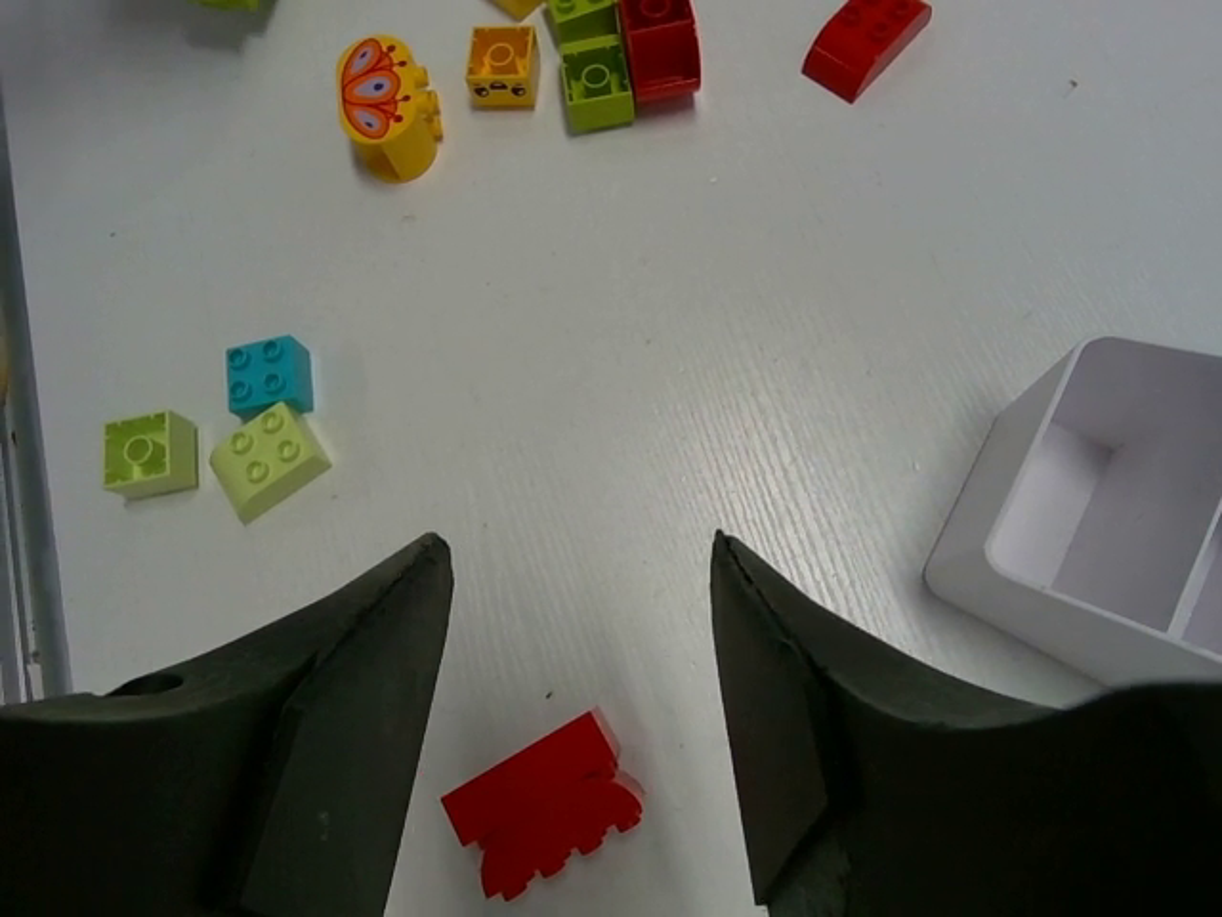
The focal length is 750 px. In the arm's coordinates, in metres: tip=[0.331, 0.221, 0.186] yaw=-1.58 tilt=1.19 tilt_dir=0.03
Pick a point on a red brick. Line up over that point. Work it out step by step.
Red brick: pixel (539, 805)
Where the gripper would land: (626, 629)
Error right in the picture ≈ -0.029 m
Error up in the picture ≈ -0.065 m
Picture right, in the arm's axes = (cos(yaw), sin(yaw)) = (cos(-1.58), sin(-1.58)) = (-0.009, -1.000)
Picture up, in the arm's axes = (-sin(yaw), cos(yaw)) = (1.000, -0.009)
Move = error right × picture right + error up × picture up = -0.029 × (-0.009, -1.000) + (-0.065) × (1.000, -0.009) = (-0.065, 0.030) m
New position = tip + move = (0.331, 0.221) + (-0.065, 0.030) = (0.266, 0.251) m
Length of the move = √((-0.065)² + 0.030²) = 0.072 m
Lined up to begin with (within 0.02 m)? 0.072 ≥ 0.02, so no
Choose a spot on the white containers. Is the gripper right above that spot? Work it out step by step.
White containers: pixel (1098, 518)
Where the gripper would land: (626, 629)
Error right in the picture ≈ 0.186 m
Error up in the picture ≈ 0.041 m
Picture right, in the arm's axes = (cos(yaw), sin(yaw)) = (cos(-1.58), sin(-1.58)) = (-0.009, -1.000)
Picture up, in the arm's axes = (-sin(yaw), cos(yaw)) = (1.000, -0.009)
Move = error right × picture right + error up × picture up = 0.186 × (-0.009, -1.000) + 0.041 × (1.000, -0.009) = (0.039, -0.186) m
New position = tip + move = (0.331, 0.221) + (0.039, -0.186) = (0.370, 0.035) m
Length of the move = √(0.039² + (-0.186)²) = 0.190 m
Lined up (within 0.02 m)? 0.190 ≥ 0.02, so no
